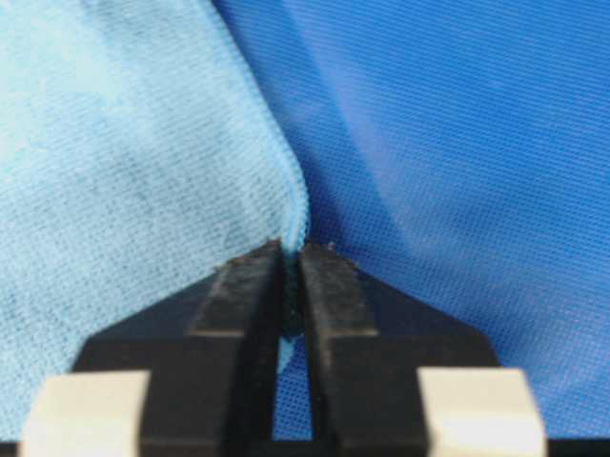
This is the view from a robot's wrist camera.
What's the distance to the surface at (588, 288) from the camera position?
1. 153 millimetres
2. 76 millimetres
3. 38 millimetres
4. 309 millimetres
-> 1. 153 millimetres
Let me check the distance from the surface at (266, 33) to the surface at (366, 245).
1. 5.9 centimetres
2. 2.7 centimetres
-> 1. 5.9 centimetres
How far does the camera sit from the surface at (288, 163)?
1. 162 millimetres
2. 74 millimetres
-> 1. 162 millimetres
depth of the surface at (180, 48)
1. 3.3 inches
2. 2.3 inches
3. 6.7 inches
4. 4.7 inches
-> 3. 6.7 inches
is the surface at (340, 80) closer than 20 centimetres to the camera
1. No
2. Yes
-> 2. Yes
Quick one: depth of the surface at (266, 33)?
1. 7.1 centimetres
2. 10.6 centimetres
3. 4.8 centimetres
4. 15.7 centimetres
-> 4. 15.7 centimetres
